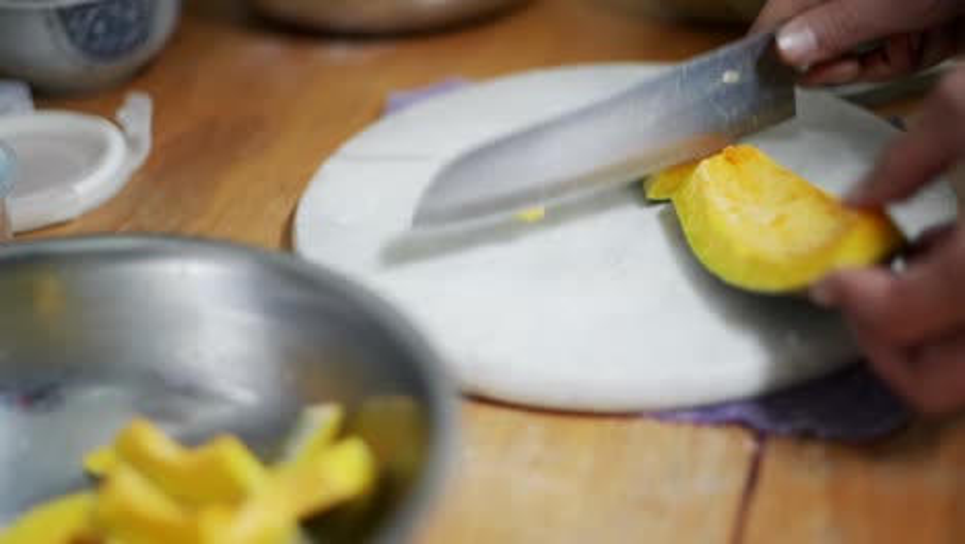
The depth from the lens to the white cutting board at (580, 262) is 83.1cm.
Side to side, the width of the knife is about 3.9cm.
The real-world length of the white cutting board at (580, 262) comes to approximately 28.9cm.
